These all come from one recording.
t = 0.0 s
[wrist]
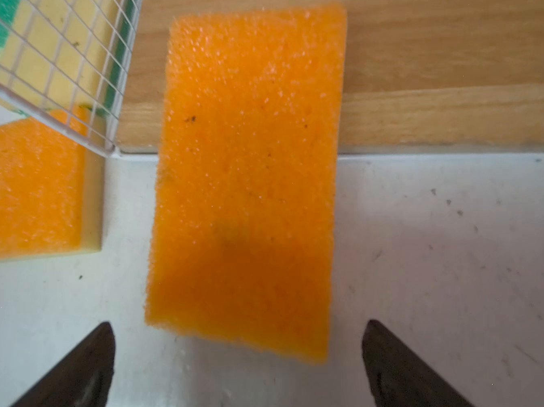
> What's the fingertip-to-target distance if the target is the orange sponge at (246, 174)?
5.3 cm.
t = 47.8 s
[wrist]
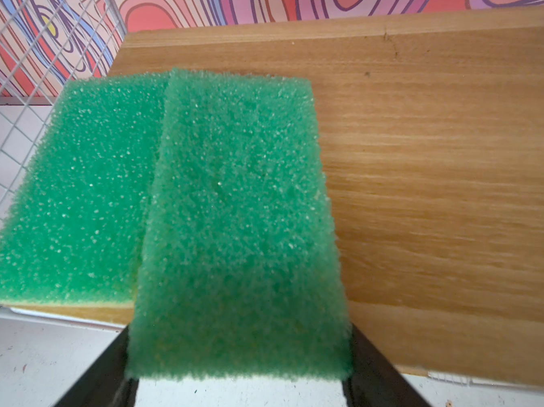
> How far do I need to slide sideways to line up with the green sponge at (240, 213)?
0.4 cm to the right.
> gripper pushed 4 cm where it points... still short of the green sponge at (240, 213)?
No.
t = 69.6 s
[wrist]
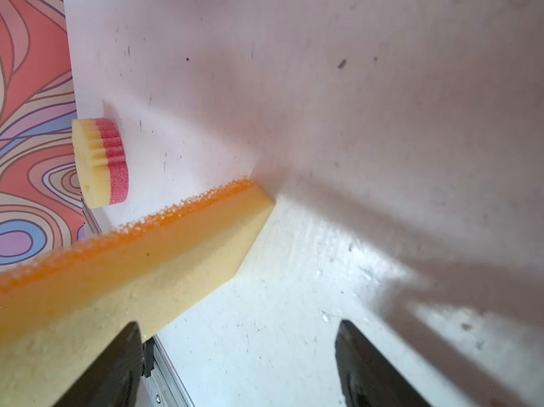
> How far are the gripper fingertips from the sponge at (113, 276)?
4.5 cm.
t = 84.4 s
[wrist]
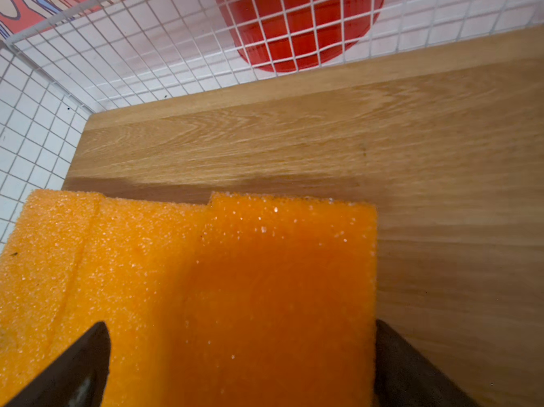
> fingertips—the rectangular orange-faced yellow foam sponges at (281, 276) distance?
2.6 cm.
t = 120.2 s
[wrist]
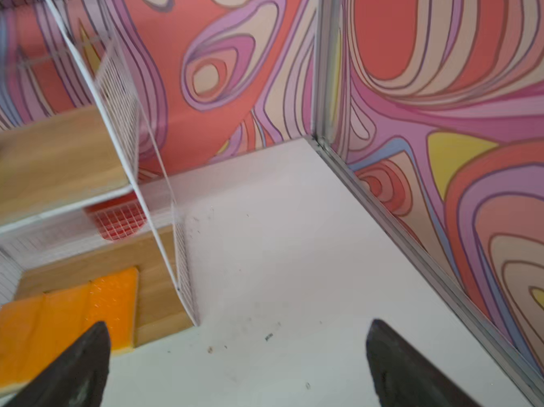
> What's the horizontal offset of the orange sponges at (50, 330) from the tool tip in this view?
25.2 cm to the left.
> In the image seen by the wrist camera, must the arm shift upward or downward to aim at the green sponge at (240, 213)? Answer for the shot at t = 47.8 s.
Up.
